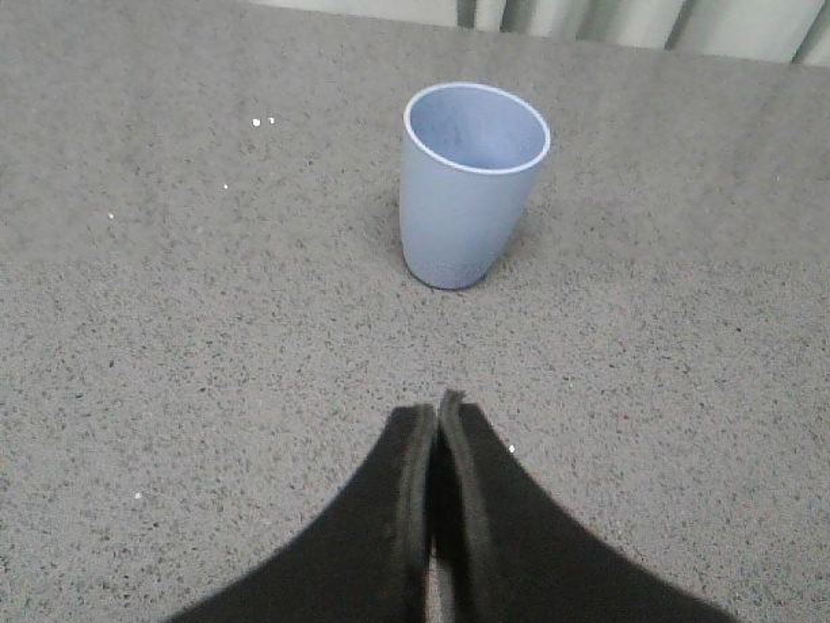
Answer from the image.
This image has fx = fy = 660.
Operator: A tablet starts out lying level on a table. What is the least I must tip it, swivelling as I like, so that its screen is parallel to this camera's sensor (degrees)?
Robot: 40
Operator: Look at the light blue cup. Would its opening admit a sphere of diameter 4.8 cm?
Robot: yes
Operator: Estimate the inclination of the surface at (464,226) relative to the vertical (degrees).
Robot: 7
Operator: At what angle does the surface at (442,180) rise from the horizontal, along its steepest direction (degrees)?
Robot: 85
